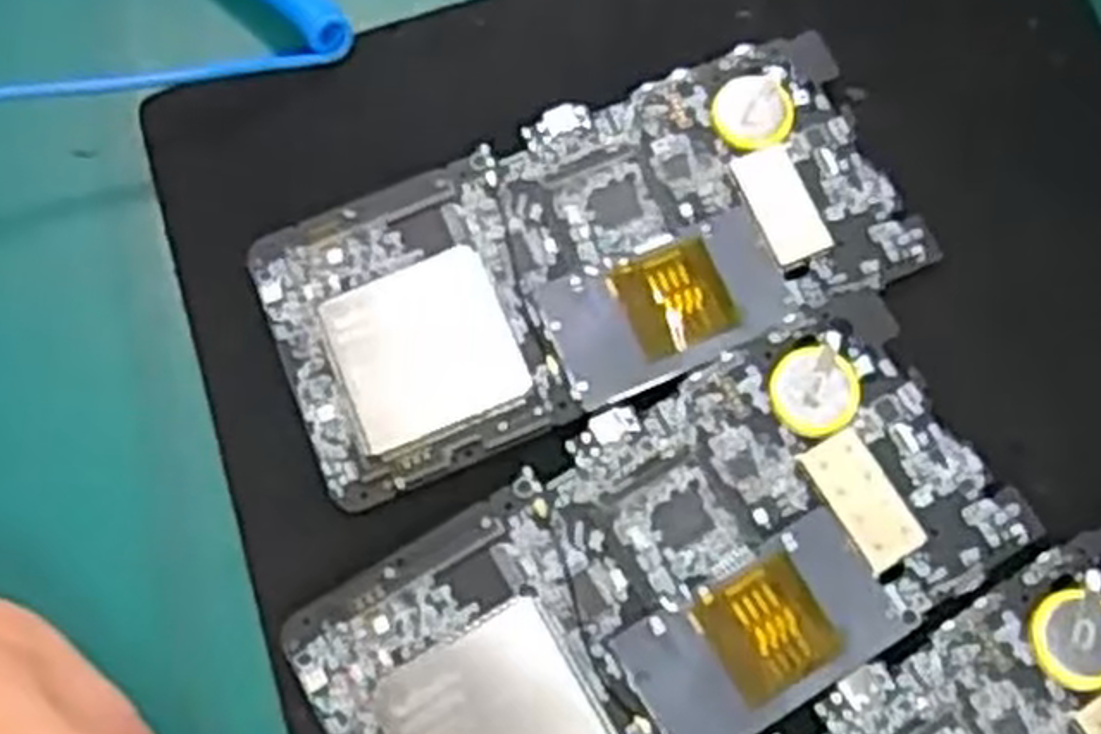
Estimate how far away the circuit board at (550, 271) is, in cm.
31.5
